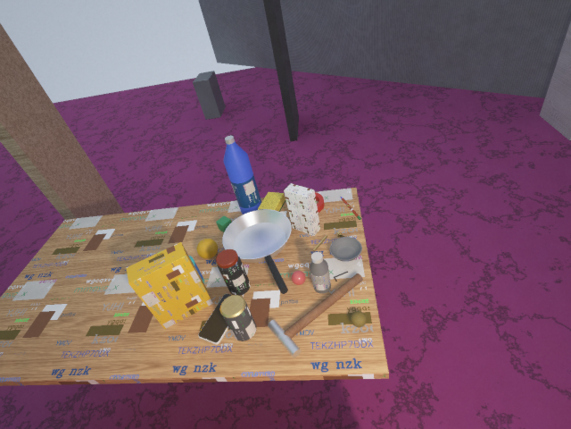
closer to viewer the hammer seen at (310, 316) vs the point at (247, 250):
hammer seen at (310, 316)
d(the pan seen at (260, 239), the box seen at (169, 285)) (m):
0.371
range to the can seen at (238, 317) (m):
0.804
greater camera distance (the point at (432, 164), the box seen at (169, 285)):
point at (432, 164)
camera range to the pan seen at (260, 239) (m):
1.154
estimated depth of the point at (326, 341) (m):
0.833
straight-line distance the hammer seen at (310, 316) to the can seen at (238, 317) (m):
0.190
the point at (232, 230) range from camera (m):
1.179
